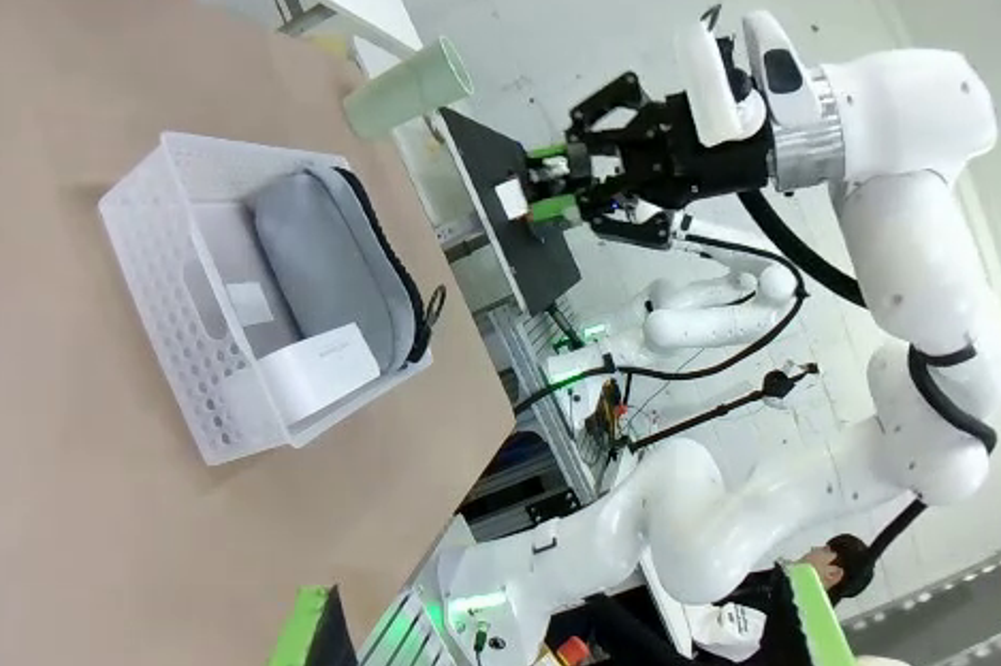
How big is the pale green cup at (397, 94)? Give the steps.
Real size ≈ 16.9 cm
Endpoints: (347, 120), (462, 63)
Size in the image = √((462 − 347)² + (120 − 63)²) = 128 px
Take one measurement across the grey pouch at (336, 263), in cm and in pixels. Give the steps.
Real size ≈ 19.5 cm
Endpoints: (274, 183), (412, 362)
Size in the image = √((412 − 274)² + (362 − 183)²) = 226 px
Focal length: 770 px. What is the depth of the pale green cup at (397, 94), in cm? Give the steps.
Distance from the camera = focal length × real size / size in the image = 770 × 16.9 / 128 = 101.7 cm
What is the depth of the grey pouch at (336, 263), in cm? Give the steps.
Distance from the camera = focal length × real size / size in the image = 770 × 19.5 / 226 = 66.4 cm
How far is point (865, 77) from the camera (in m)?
0.463
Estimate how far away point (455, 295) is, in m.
1.109
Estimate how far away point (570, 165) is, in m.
0.542
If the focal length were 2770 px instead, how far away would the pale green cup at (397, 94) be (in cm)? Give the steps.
Distance from the camera = focal length × real size / size in the image = 2770 × 16.9 / 128 = 365.7 cm
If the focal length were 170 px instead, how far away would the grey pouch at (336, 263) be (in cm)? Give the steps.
Distance from the camera = focal length × real size / size in the image = 170 × 19.5 / 226 = 14.7 cm
